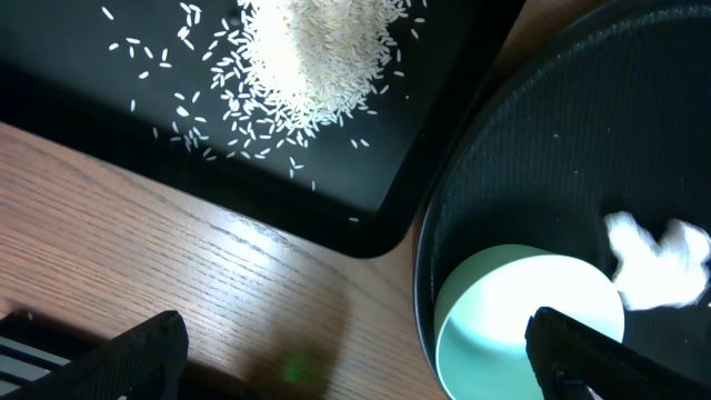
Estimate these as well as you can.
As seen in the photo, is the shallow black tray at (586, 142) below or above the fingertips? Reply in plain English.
The shallow black tray at (586, 142) appears above the fingertips in the photo.
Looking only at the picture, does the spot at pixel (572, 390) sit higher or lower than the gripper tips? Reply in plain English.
In the picture, the spot at pixel (572, 390) appears lower than the gripper tips.
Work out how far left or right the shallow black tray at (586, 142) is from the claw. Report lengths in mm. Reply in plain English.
The horizontal offset in the image from the tool tip to the shallow black tray at (586, 142) is 152 mm right.
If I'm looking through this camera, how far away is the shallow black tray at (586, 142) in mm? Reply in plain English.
The shallow black tray at (586, 142) has a depth from the camera of 239 mm.
